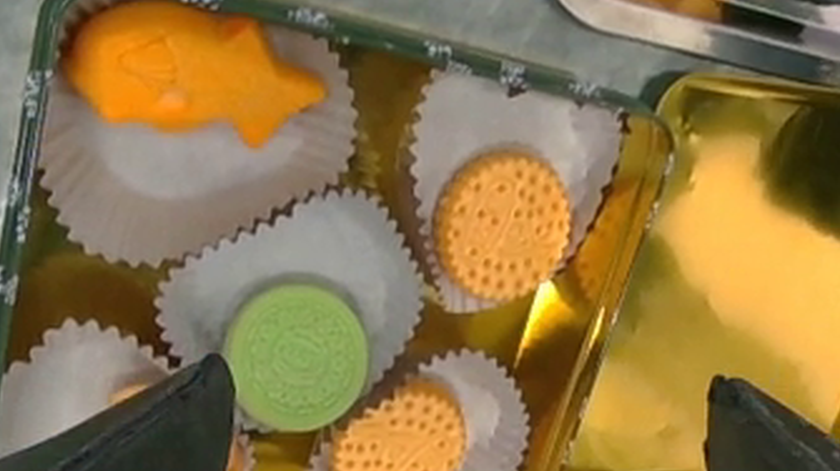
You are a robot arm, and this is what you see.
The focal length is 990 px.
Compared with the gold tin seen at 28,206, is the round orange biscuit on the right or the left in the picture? right
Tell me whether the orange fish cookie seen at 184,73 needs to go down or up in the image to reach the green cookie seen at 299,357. down
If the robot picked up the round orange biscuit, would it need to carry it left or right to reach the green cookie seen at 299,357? left
